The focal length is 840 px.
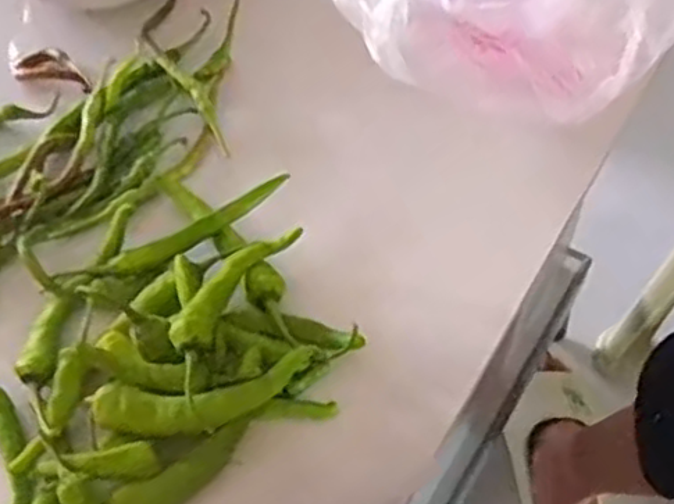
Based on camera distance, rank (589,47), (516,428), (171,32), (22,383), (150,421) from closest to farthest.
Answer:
(150,421), (22,383), (589,47), (171,32), (516,428)

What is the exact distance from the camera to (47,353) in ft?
1.576

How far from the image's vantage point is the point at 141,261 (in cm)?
51.4

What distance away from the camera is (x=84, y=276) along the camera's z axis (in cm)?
51.6

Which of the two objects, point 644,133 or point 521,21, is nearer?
point 521,21

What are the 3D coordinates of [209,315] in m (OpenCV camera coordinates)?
(-0.069, 0.036, 0.460)

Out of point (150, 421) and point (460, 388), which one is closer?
point (150, 421)

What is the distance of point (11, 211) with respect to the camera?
547 millimetres

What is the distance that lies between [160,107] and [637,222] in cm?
99.3

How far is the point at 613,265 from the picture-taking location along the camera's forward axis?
143.4 centimetres

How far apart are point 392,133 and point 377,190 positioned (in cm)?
4.1

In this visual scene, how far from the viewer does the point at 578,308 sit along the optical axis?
1.490 meters

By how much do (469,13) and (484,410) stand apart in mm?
413

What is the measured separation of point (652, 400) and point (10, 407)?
0.483m

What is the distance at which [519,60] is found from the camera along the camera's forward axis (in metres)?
0.572

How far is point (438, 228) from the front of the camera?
1.810 feet

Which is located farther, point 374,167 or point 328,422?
point 374,167

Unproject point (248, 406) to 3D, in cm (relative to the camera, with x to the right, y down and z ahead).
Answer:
(-4.7, 8.2, 44.0)

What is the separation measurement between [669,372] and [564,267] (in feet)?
0.981

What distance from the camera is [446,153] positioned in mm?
568

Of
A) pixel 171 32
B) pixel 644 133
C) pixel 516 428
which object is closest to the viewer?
pixel 171 32

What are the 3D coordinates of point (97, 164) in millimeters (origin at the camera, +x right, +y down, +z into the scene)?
(-153, -54, 563)

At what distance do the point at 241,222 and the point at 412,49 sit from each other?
0.162 metres
